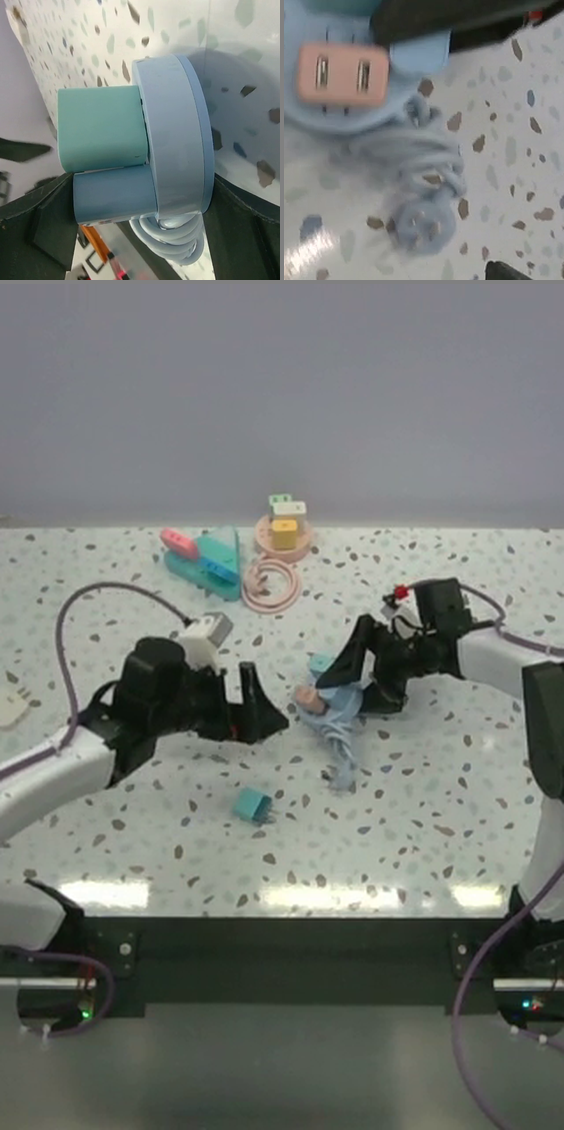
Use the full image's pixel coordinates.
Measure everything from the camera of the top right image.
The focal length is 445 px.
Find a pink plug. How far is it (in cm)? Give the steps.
Location: (341, 75)
Opposite edges: (297, 72), (387, 78)
Size in pixels = √((387 - 297)² + (78 - 72)²) = 90 px
Real size ≈ 3.9 cm
Distance = focal length · real size / size in pixels = 445 · 3.9 / 90 = 19.3 cm
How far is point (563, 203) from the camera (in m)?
0.427
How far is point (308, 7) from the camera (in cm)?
21.6
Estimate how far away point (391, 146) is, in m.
0.245
